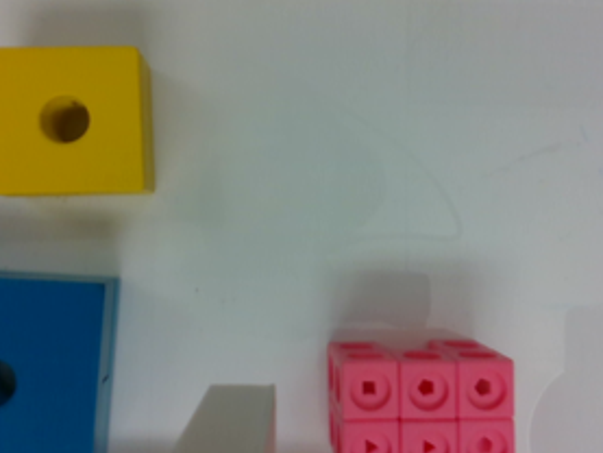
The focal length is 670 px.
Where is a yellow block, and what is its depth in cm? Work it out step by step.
Pixel: (70, 107)
Edge pixels: (69, 49), (72, 193)
Span in the image = √((72 - 69)² + (193 - 49)²) = 144 px
Physical span ≈ 4.9 cm
Depth = focal length · physical span / span in the image = 670 · 4.9 / 144 = 22.8 cm
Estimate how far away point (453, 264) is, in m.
0.267
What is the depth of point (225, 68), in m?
0.261
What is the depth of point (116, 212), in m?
0.256
